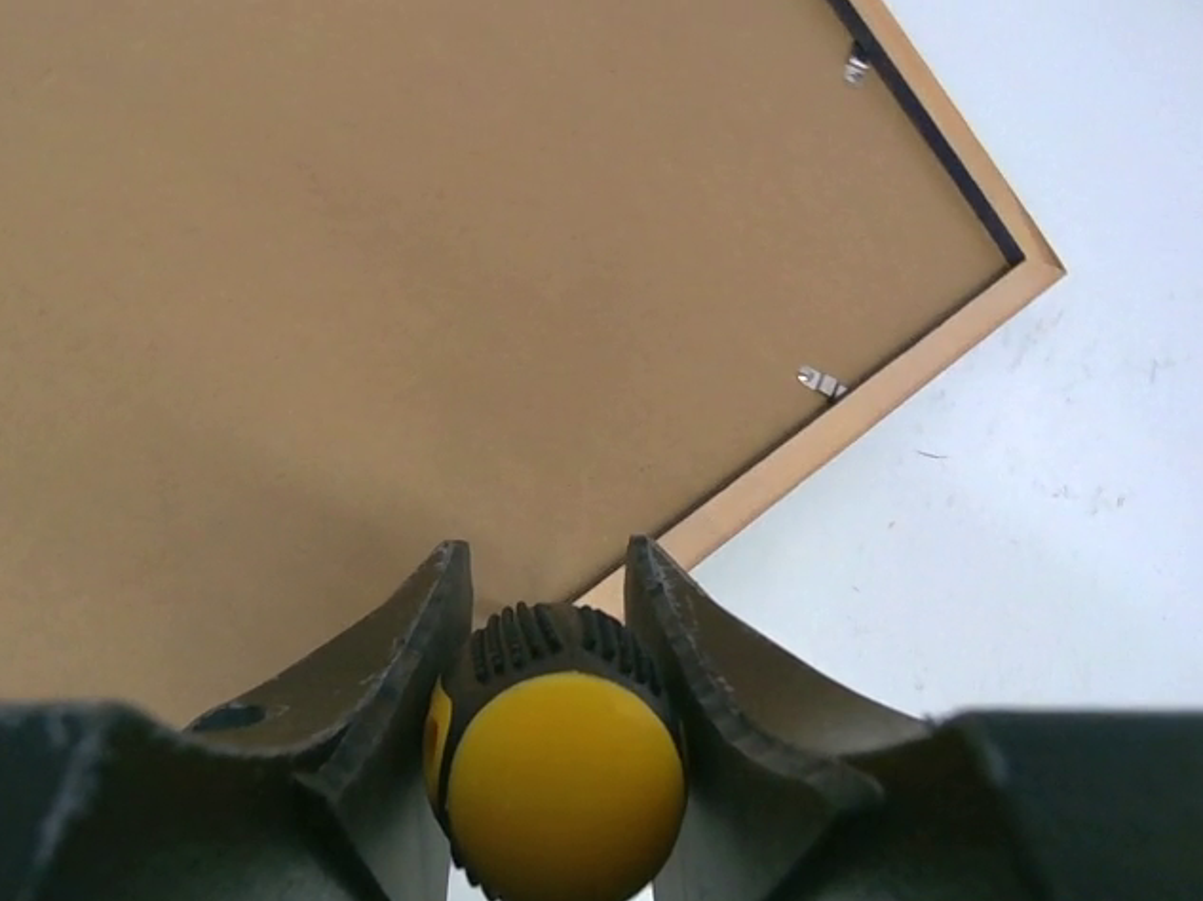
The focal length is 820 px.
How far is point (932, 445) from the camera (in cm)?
32.7
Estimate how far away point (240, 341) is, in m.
0.263
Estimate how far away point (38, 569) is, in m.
0.237
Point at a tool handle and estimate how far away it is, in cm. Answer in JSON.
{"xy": [563, 768], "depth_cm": 8.6}
